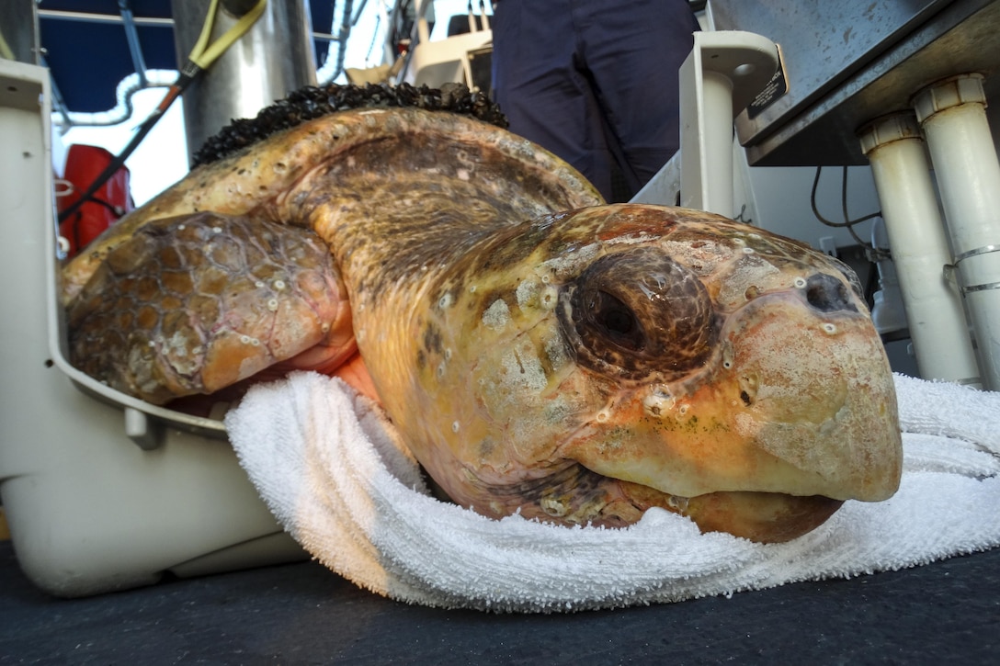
From the viewpoint of this photo, the loggerhead turtle is 0.565 metres away.
From the viewpoint of this photo, the white pipe at (919,250) is 1.085 metres away.
From the viewpoint of this photo, the surface at (580,414) is 0.538 metres away.
